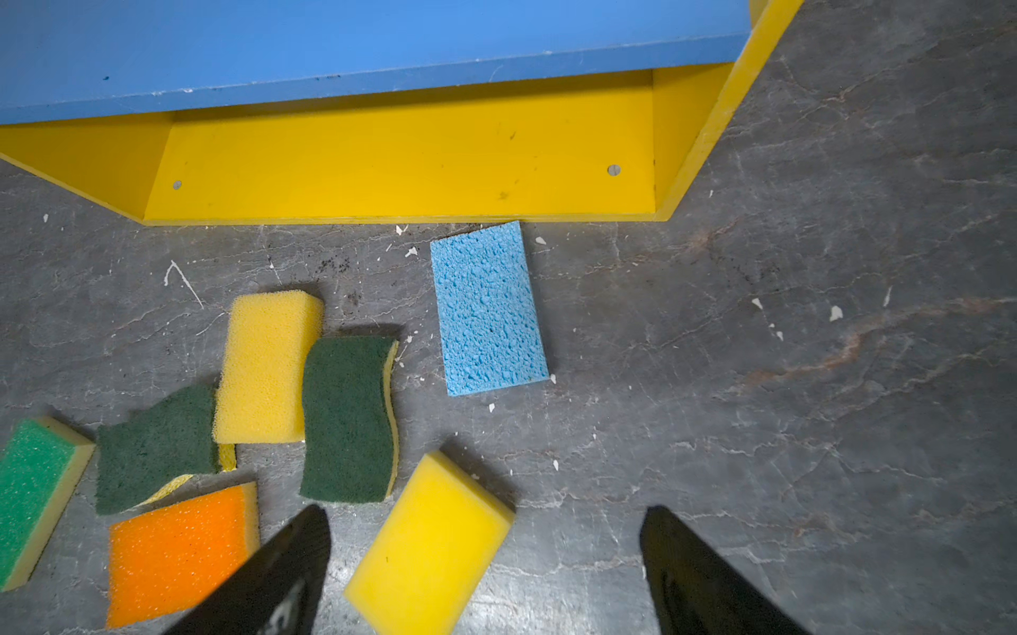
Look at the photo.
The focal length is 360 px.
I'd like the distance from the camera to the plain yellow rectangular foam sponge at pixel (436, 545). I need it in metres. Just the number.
0.228

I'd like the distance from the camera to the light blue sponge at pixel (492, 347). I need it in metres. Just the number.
0.268

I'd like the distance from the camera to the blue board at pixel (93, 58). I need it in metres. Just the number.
0.217

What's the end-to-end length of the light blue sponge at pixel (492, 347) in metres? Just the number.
0.119

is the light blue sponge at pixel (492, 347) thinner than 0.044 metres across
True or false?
False

